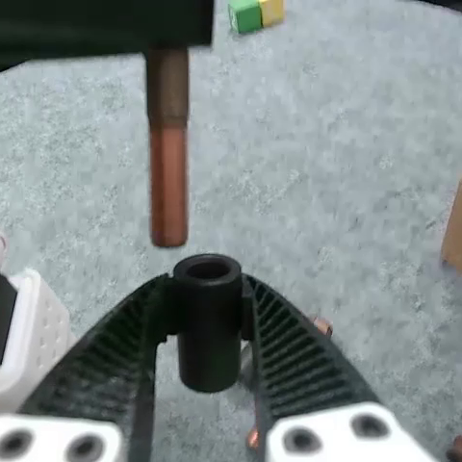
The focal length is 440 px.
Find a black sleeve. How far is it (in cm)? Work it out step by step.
Position in the image: (208, 323)
Edges: (208, 253), (208, 392)
Size in pixels = 392 - 253 = 139 px
Real size: about 4.2 cm
Distance = focal length * real size / size in pixels = 440 * 4.2 / 139 = 13.3 cm
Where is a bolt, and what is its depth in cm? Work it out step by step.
Position in the image: (167, 163)
Edges: (167, 49), (167, 246)
Size in pixels = 246 - 49 = 197 px
Real size: about 4.8 cm
Distance = focal length * real size / size in pixels = 440 * 4.8 / 197 = 10.7 cm
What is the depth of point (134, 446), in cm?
8.0
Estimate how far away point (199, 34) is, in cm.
9.4
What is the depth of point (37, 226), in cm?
35.1
